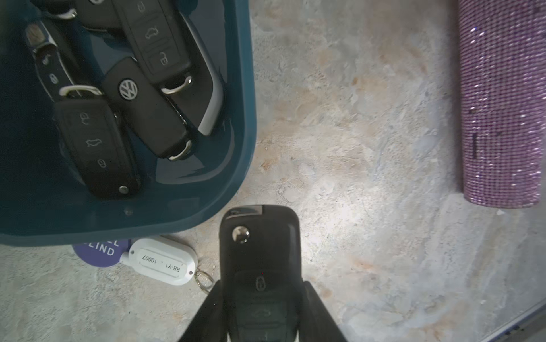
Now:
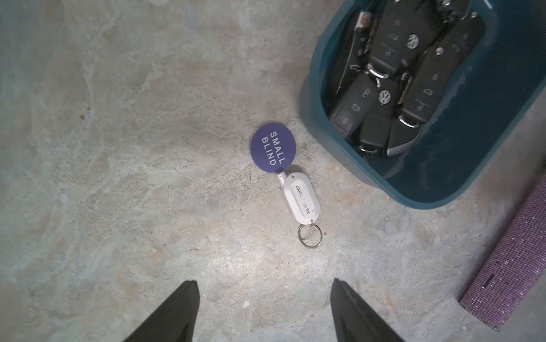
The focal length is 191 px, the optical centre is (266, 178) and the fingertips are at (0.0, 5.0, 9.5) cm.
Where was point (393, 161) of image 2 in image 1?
[226, 132]
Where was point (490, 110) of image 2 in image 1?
out of view
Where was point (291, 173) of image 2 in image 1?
[130, 248]
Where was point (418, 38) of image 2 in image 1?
out of view
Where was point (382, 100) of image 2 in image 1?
[130, 94]
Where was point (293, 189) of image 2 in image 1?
[142, 262]
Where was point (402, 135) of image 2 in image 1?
[201, 97]
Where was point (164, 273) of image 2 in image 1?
out of view
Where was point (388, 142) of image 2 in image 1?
[191, 122]
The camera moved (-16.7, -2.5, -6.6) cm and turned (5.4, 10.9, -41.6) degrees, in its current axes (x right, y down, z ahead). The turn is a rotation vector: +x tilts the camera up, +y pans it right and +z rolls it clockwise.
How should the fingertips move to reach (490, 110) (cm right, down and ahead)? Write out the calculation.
Match in image 1: out of view, so can't triangulate
Estimated depth ≈ 16.9 cm
Right of the camera ≈ 19.9 cm
Down from the camera ≈ -5.7 cm
From the fingertips = (right, down, depth) - fingertips = (19.9, -5.7, 16.9) - (0.0, 5.0, 9.5) = (19.9, -10.7, 7.4) cm
Is that point where the fingertips would close? no
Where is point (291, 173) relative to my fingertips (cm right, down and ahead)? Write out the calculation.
Match in image 1: (130, 248)
Lens distortion: small
With the camera's turn undone = (130, 248) rotated by (-5.4, -10.9, 41.6) degrees = (42, 136)
Shift in x = 42 - 291 = -249 px
Pixels from centre = 42 - 266 = -224 px
Depth = (focal length * move right - pixels from centre * move ahead) / shift = (191 * (-16.7) - (-224) * (-6.6)) / (-249) = (-3189.7 - 1478.4) / (-249) = -4668.1 / (-249) = 18.7 cm
Right of the camera = (x - centre x) * depth / focal length = (291 - 266) * 18.7 / 191 = 2.4 cm
Down from the camera = (y - centre y) * depth / focal length = (173 - 178) * 18.7 / 191 = -0.5 cm
From the fingertips = (right, down, depth) - fingertips = (2.4, -0.5, 18.7) - (0.0, 5.0, 9.5) = (2.4, -5.5, 9.2) cm
Is that point where the fingertips would close? no
